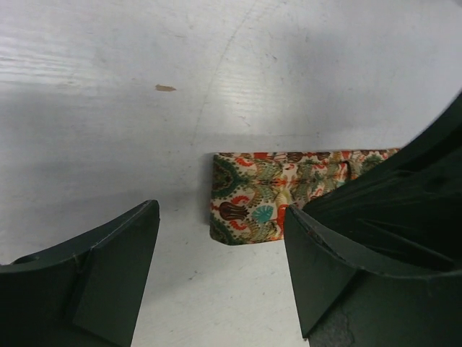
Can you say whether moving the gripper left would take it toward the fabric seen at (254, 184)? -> nope
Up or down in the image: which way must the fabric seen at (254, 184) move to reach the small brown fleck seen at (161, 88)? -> up
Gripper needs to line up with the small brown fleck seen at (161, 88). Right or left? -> left
